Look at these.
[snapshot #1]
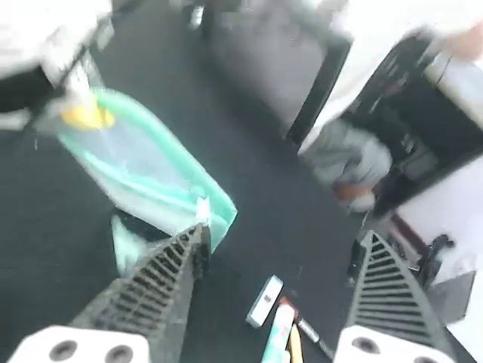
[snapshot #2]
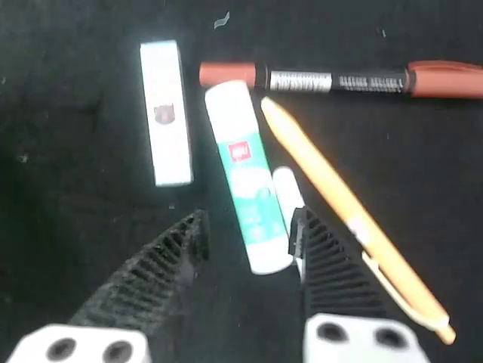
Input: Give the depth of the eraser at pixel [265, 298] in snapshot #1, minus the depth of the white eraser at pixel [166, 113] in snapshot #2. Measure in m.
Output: 0.243
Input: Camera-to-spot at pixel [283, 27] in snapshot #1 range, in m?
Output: 0.595
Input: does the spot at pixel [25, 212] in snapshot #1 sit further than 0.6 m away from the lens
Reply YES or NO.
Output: NO
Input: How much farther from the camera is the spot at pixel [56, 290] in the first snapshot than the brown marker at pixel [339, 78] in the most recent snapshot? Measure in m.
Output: 0.147
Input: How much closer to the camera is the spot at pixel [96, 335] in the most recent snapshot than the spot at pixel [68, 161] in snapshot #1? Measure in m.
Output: 0.306
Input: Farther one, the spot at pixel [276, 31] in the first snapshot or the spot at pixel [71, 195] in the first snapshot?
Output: spot at pixel [276, 31] in the first snapshot
